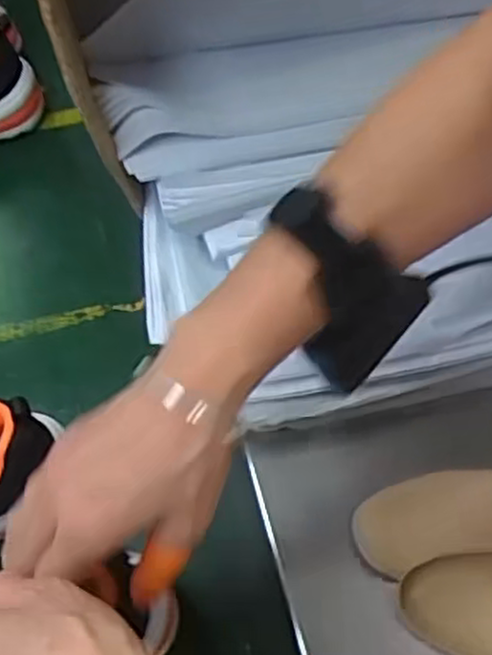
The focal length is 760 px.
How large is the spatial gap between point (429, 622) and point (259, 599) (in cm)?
10.6

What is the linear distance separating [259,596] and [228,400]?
20.4 cm

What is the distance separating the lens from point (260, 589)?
0.469 metres

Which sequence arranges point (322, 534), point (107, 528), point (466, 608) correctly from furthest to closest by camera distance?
point (322, 534) → point (466, 608) → point (107, 528)

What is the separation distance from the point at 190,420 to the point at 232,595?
20.3cm

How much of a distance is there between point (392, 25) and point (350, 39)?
0.091 ft

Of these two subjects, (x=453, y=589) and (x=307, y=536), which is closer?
(x=453, y=589)

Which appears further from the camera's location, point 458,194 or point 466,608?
point 466,608

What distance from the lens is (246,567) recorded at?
474mm

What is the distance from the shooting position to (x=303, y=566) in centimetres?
46.0

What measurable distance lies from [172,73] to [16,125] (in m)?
0.244

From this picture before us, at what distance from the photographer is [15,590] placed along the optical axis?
289 millimetres

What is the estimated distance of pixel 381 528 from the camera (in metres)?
0.456

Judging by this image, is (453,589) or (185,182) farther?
(185,182)

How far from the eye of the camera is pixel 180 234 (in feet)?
1.629

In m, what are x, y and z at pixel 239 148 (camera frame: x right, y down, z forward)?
(-0.003, -0.111, 0.480)

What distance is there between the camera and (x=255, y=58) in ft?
1.633

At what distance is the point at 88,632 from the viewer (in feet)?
0.842

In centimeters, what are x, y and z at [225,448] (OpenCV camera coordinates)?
(-0.9, 5.3, 32.8)

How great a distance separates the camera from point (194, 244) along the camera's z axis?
19.67 inches

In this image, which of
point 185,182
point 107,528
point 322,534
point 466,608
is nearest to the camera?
point 107,528

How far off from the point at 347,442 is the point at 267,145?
21.2 cm

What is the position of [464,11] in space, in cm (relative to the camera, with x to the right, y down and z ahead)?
(13.8, -19.7, 48.3)
